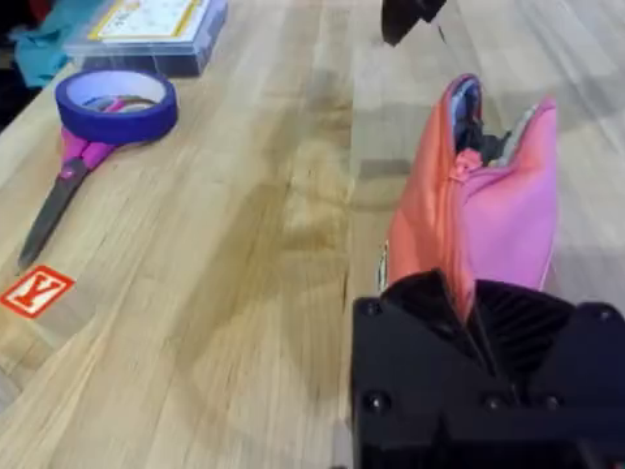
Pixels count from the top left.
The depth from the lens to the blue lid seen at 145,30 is 509 mm.
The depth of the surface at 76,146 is 410 mm.
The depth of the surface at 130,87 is 467 mm.
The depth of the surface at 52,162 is 416 mm.
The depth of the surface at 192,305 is 299 mm.
